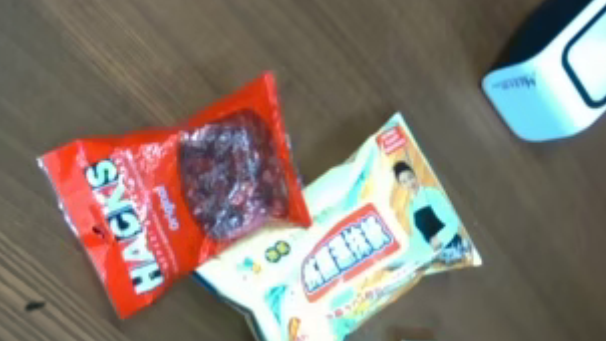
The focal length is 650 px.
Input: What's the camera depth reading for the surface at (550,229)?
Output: 68 centimetres.
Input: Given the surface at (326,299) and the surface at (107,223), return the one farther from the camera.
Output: The surface at (326,299).
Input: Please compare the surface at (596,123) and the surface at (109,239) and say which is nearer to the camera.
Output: The surface at (109,239).
